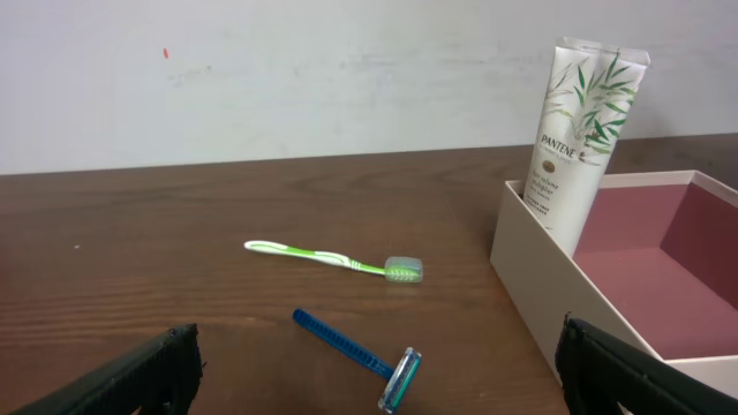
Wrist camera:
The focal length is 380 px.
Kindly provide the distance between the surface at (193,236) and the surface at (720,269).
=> Best guess: 52.9cm.
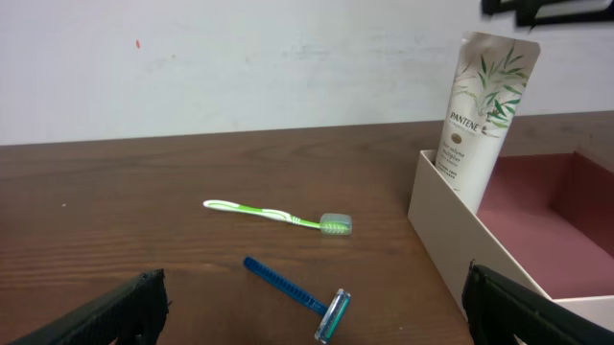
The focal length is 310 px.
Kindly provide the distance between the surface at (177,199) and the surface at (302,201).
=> Best guess: 16.9cm.
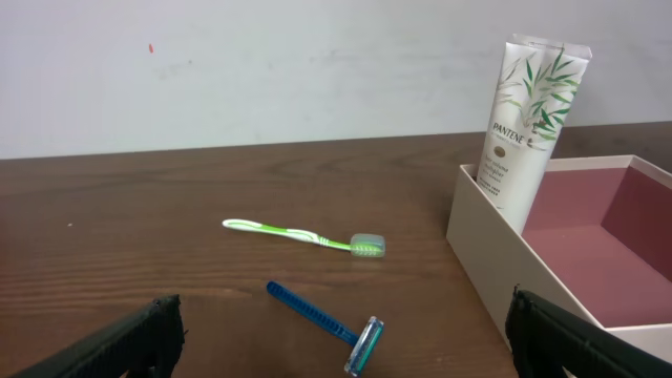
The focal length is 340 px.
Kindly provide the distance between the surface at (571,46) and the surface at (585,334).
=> Best guess: 23.9cm.
